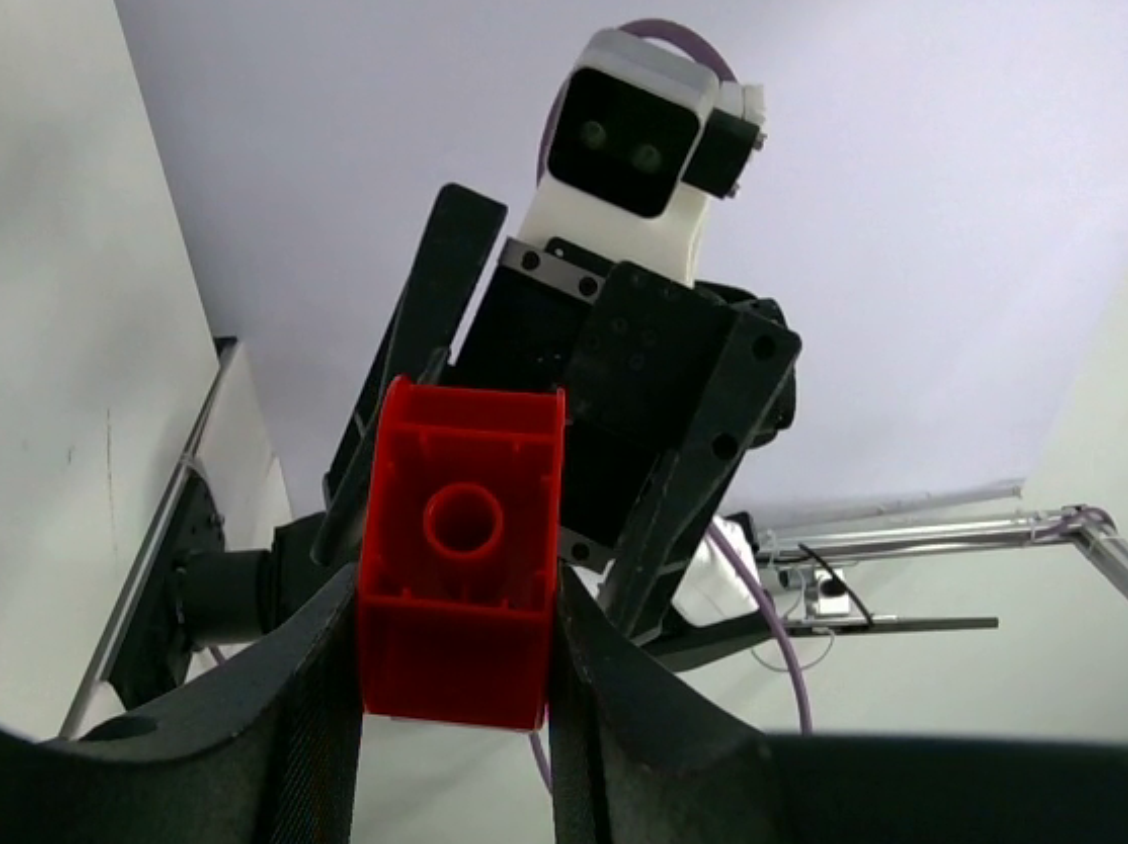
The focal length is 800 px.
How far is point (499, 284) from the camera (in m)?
0.25
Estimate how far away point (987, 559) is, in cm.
105.5
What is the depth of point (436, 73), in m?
0.59
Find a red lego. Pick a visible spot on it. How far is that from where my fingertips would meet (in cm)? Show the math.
Where the fingertips would meet: pixel (457, 577), depth: about 14.9 cm
Red lego: pixel (462, 509), depth: about 12.8 cm
Forward = object depth - fingertip depth = 12.8 - 14.9 = -2.1 cm
Right of the fingertips: about 0.2 cm
Down from the fingertips: about -1.3 cm
Straight-line distance = sqrt(forward^2 + right^2 + down^2) = sqrt((-2.1)^2 + 0.2^2 + (-1.3)^2) = 2.5 cm
